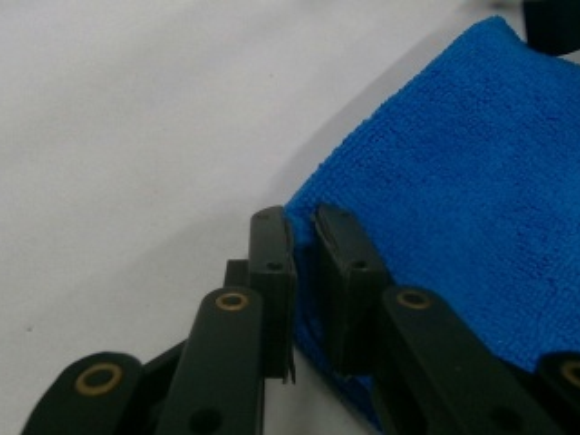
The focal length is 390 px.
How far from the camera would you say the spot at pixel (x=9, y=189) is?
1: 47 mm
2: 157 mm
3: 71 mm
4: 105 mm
4
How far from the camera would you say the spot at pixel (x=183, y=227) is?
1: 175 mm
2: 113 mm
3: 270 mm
2
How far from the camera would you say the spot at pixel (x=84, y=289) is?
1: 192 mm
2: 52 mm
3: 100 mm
3
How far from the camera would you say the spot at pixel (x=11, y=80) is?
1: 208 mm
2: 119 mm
2
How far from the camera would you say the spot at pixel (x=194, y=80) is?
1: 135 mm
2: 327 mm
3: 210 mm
1
